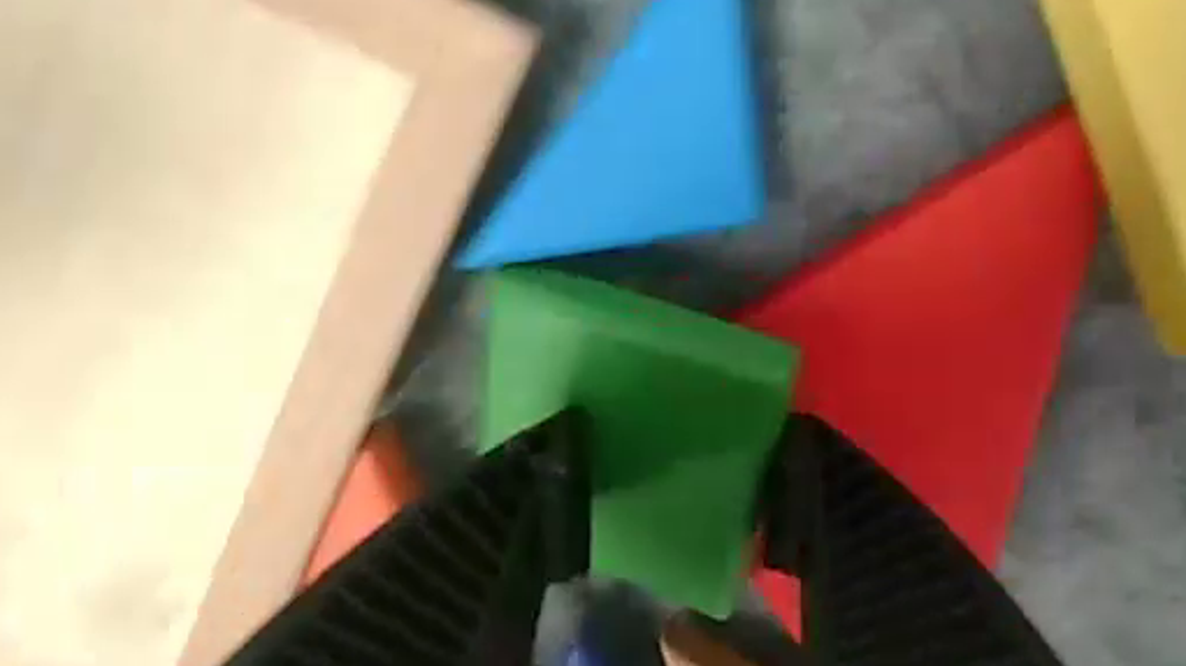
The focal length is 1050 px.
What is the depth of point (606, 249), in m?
0.125
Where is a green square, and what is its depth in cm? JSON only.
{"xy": [641, 407], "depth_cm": 11.4}
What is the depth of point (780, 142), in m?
0.121
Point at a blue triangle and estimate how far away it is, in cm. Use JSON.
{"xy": [641, 142], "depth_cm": 11.2}
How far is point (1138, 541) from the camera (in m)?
0.140
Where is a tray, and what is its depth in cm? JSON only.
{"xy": [449, 151], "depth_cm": 11.1}
